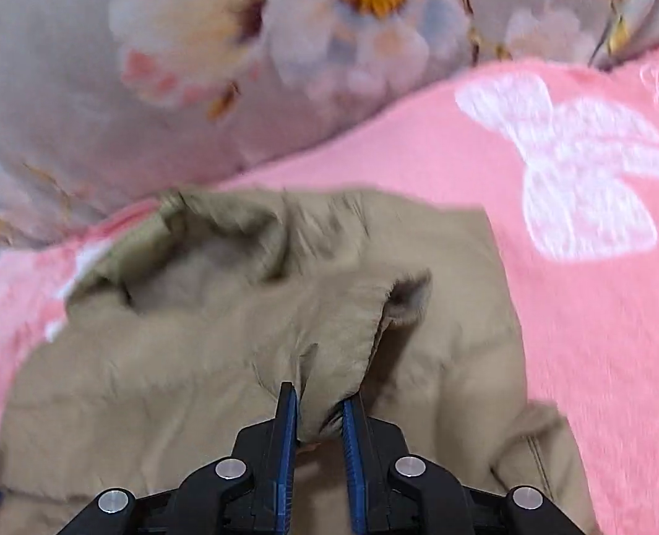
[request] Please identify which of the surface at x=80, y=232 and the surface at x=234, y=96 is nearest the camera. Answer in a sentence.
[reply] Between the surface at x=80, y=232 and the surface at x=234, y=96, the one more in the foreground is the surface at x=234, y=96.
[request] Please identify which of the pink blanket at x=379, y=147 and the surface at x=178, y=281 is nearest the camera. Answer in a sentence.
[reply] Between the pink blanket at x=379, y=147 and the surface at x=178, y=281, the one more in the foreground is the surface at x=178, y=281.
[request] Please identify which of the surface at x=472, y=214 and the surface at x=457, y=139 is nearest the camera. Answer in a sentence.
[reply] Between the surface at x=472, y=214 and the surface at x=457, y=139, the one more in the foreground is the surface at x=472, y=214.
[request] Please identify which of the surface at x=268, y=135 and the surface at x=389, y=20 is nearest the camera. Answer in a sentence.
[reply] Between the surface at x=268, y=135 and the surface at x=389, y=20, the one more in the foreground is the surface at x=389, y=20.
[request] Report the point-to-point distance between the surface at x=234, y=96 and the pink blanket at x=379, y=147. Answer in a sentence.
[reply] The surface at x=234, y=96 and the pink blanket at x=379, y=147 are 16.4 centimeters apart.
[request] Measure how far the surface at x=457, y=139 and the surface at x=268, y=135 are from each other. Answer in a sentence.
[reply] The surface at x=457, y=139 and the surface at x=268, y=135 are 21.8 centimeters apart.
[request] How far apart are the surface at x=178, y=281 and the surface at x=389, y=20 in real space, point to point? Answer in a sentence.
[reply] The real-world distance between the surface at x=178, y=281 and the surface at x=389, y=20 is approximately 34.0 centimeters.
